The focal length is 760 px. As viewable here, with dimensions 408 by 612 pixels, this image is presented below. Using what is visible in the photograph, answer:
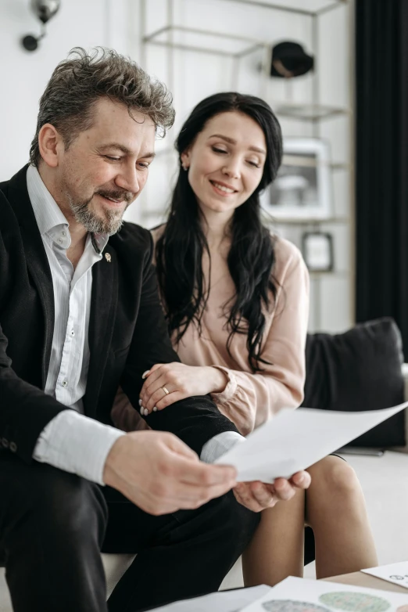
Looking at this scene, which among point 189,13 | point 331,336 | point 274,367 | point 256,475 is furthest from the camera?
point 189,13

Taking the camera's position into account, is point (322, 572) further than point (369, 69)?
No

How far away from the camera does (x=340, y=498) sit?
137 centimetres

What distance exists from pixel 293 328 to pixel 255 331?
0.31 feet

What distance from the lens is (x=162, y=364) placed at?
158 centimetres

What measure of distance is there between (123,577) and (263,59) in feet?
10.5

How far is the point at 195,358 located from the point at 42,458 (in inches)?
32.6

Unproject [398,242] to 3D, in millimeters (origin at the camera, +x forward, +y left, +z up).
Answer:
(4012, -1028, 337)

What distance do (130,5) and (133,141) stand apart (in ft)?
8.65

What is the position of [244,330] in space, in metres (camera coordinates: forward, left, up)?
(1.90, -0.10, -0.06)

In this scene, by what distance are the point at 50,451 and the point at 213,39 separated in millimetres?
3327

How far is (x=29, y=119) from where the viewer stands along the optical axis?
347 cm

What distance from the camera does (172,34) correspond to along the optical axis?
381 centimetres

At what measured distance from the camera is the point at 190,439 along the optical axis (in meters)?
1.43

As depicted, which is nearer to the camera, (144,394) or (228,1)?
(144,394)

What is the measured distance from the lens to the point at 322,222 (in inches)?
165

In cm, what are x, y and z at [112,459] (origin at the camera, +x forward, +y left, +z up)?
(106, 13, -21)

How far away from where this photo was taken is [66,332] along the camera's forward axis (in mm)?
1439

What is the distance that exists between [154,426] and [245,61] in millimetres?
2989

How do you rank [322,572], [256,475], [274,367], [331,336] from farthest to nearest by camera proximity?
[331,336], [274,367], [322,572], [256,475]

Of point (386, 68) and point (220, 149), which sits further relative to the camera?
point (386, 68)

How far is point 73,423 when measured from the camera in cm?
107

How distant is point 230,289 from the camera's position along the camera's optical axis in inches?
77.4
